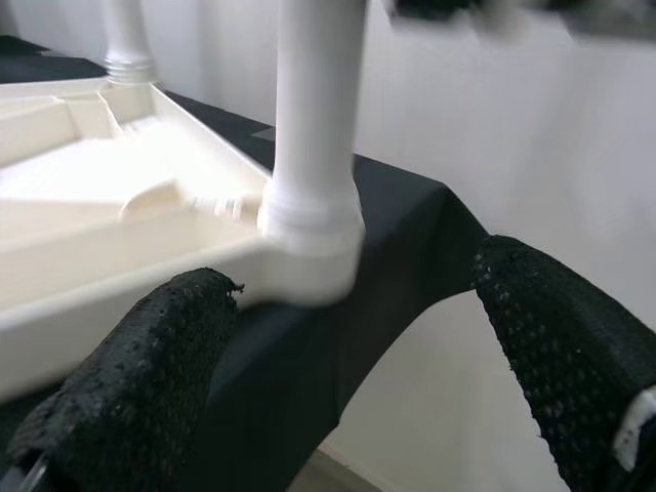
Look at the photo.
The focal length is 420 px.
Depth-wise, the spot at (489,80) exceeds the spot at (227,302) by 12 inches.
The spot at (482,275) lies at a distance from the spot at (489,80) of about 15 inches.
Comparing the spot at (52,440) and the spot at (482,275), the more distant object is the spot at (482,275).
